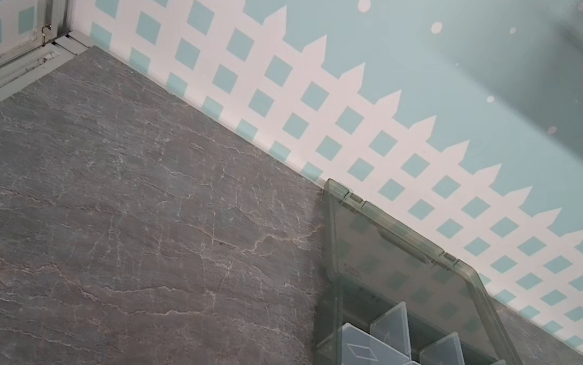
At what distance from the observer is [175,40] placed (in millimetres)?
507

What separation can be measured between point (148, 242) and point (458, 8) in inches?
16.78

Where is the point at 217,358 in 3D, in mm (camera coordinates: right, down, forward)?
(-63, 141, 287)

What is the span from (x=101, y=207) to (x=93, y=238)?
1.33 inches

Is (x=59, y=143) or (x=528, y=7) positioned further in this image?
(x=528, y=7)

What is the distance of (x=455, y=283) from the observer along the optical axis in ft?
1.912

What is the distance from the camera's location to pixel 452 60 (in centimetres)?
48.7

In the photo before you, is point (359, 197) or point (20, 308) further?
point (359, 197)

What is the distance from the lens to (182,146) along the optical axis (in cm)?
44.1

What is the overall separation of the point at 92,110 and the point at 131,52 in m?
0.156

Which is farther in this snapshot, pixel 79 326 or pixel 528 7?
pixel 528 7

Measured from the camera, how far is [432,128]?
53.3 cm

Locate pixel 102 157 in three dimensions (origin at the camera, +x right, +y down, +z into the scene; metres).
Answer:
(-0.198, -0.024, 0.361)

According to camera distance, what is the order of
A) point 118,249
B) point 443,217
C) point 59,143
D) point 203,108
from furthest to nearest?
point 443,217 → point 203,108 → point 59,143 → point 118,249

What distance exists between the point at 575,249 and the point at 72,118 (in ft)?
2.438

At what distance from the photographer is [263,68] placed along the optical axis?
0.514 metres

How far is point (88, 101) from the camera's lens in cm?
40.2

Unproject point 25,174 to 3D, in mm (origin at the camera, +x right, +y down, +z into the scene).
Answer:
(-239, -6, 301)

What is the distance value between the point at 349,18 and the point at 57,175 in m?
0.373

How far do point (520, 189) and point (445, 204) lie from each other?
10.0cm

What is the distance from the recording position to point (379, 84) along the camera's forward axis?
0.510 metres

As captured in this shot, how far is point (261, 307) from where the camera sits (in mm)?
346

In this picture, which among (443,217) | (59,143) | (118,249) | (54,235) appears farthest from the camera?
(443,217)
